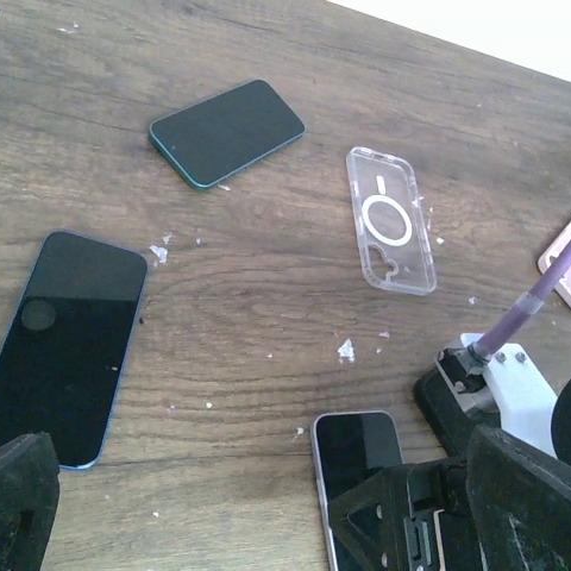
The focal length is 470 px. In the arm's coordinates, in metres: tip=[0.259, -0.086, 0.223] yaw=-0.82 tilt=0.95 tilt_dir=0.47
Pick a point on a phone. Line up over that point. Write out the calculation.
Phone: at (55, 377)
Going straight down, the gripper lands at: (131, 500)
Error right in the image ≈ -0.054 m
Error up in the image ≈ 0.067 m
Image right, in the arm's axes = (cos(yaw), sin(yaw)) = (cos(-0.82), sin(-0.82)) = (0.682, -0.731)
Image up, in the arm's axes = (-sin(yaw), cos(yaw)) = (0.731, 0.682)
Move = error right · image right + error up · image up = -0.054 · (0.682, -0.731) + 0.067 · (0.731, 0.682) = (0.012, 0.085) m
Goal = tip + move = (0.259, -0.086) + (0.012, 0.085) = (0.271, -0.001) m
Distance to move = √(0.012² + 0.085²) = 0.086 m
Lined up before moving (within 0.02 m)? 0.086 ≥ 0.02, so no
